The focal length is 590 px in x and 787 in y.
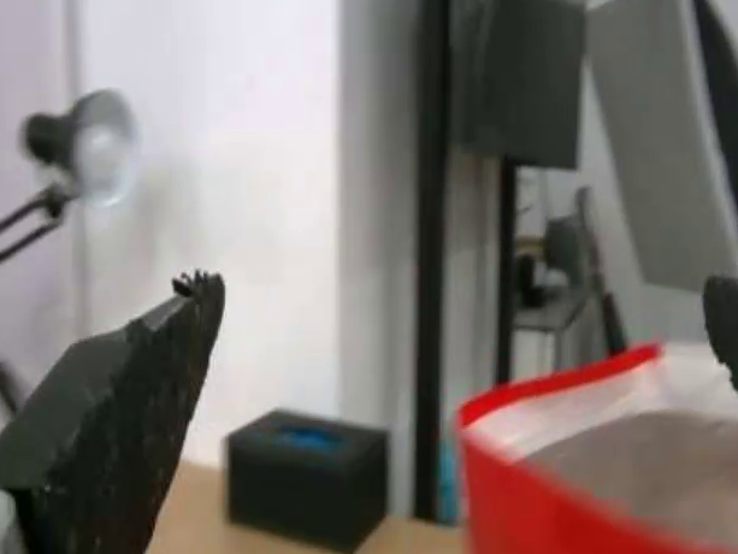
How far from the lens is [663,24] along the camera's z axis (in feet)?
4.923

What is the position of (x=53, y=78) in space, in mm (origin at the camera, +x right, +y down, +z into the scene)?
(-548, -259, 1081)

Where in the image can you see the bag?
(613, 549)

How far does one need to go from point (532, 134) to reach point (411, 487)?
0.589 metres

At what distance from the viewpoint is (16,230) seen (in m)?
1.147

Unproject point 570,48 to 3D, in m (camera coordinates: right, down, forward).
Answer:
(0.492, -0.418, 1.407)

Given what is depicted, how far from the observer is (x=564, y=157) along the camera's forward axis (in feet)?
4.629

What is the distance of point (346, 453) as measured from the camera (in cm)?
78.1

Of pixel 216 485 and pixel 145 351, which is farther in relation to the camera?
pixel 216 485

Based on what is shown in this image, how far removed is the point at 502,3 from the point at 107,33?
67.8cm

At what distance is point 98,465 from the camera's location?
3.39 inches

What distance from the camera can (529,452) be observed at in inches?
11.39

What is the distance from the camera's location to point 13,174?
114.6 cm

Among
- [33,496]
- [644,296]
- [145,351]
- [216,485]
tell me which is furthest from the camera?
[644,296]

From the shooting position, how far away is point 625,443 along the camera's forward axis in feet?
1.038

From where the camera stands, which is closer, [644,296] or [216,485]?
[216,485]

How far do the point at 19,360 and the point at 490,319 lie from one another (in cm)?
98.6

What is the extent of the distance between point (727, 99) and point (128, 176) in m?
1.503
